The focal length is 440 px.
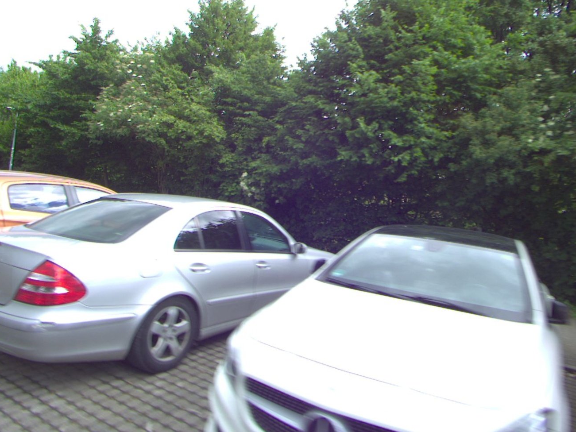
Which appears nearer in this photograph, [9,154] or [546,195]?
[546,195]

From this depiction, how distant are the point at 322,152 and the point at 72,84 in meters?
10.7

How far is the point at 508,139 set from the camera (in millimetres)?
9217

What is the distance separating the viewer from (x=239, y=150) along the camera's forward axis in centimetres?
1330

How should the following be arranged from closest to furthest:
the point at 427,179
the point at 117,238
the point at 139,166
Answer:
the point at 117,238
the point at 427,179
the point at 139,166

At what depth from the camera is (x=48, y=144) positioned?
1899 centimetres

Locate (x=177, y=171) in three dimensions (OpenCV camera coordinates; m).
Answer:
(-3.88, -1.50, 15.52)

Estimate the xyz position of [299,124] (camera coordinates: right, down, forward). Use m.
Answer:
(0.32, -2.40, 11.89)

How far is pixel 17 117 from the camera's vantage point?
755 inches

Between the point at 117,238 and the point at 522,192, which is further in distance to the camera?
the point at 522,192

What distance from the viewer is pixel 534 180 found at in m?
9.13

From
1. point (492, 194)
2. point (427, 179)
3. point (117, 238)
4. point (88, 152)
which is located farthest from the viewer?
point (88, 152)

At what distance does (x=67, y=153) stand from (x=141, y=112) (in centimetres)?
424

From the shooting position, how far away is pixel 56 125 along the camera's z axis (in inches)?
644

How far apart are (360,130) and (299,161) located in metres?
2.08

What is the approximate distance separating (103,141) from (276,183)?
7366 mm

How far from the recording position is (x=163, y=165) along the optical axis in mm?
16240

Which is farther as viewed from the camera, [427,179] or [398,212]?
[398,212]

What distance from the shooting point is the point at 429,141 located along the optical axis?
9475mm

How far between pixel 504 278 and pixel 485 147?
21.1ft

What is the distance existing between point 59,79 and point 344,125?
43.2 feet

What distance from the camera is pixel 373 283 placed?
4.29 m

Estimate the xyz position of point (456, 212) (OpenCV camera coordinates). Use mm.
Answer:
(4083, -85, 10440)
